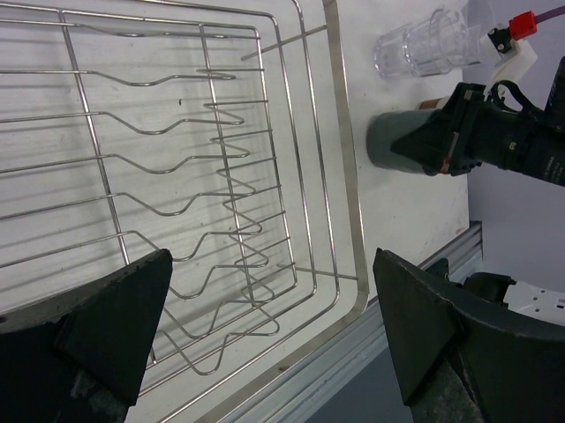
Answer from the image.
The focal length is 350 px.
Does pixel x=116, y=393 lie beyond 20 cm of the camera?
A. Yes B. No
B.

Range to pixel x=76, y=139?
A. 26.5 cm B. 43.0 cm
A.

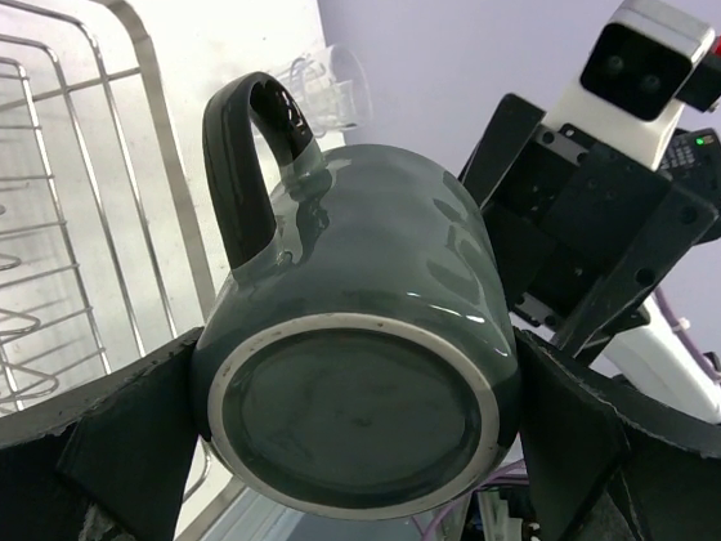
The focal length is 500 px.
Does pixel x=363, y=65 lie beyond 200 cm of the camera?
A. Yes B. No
B.

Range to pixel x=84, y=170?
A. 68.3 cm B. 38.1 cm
B.

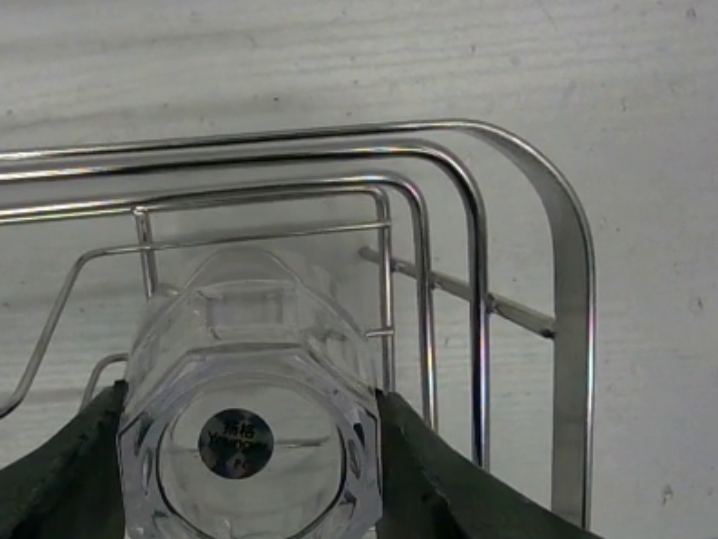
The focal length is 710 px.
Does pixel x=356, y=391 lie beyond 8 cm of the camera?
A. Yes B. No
A.

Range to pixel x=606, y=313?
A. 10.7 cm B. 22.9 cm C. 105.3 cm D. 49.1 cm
B.

